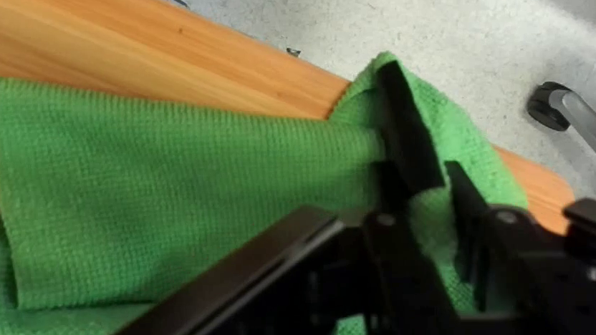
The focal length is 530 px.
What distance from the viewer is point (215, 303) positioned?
0.10m

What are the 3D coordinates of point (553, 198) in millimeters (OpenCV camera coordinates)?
(100, 12, 201)

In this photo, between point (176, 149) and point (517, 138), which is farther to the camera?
point (517, 138)

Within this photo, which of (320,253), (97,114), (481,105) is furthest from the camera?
(481,105)

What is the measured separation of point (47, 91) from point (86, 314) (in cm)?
7.1

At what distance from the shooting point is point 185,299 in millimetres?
97

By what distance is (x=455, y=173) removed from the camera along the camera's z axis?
6.28 inches

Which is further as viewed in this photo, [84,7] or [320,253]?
[84,7]

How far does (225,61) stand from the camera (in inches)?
7.23

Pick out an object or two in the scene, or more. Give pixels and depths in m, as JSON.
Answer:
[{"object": "black strip", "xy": [407, 125], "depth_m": 0.164}, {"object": "cloth", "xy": [162, 190], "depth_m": 0.180}]

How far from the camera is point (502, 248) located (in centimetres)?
11.2

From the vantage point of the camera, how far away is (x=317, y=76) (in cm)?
18.6

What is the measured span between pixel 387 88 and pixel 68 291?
0.398ft

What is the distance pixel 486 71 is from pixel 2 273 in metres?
0.74

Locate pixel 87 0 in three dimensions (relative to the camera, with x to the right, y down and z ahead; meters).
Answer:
(-0.070, -0.056, 0.178)

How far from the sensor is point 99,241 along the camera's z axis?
176 mm

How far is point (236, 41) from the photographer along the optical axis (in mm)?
182

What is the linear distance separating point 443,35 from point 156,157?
68.2cm
